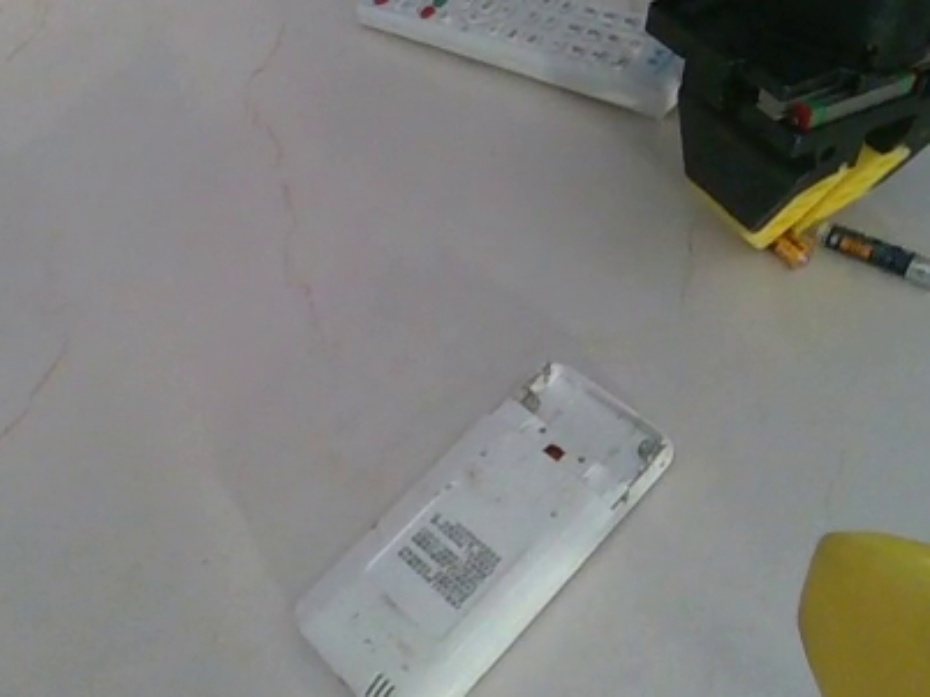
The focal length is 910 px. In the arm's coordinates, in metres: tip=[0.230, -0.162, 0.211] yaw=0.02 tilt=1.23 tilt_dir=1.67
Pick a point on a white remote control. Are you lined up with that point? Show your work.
White remote control: at (577, 47)
Going straight down, the gripper lands: below the image
Gap right in the image ~ 0.075 m
Gap up in the image ~ 0.314 m
Image right, in the arm's axes = (cos(yaw), sin(yaw)) = (cos(0.02), sin(0.02)) = (1.000, 0.020)
Image up, in the arm's axes = (-sin(yaw), cos(yaw)) = (-0.020, 1.000)
Move = gap right * image right + gap up * image up = 0.075 * (1.000, 0.020) + 0.314 * (-0.020, 1.000) = (0.069, 0.316) m
New position = tip + move = (0.230, -0.162) + (0.069, 0.316) = (0.299, 0.154) m
Distance to move = sqrt(0.069**2 + 0.316**2) = 0.323 m
Lined up (within 0.02 m)? 0.323 >= 0.02, so no
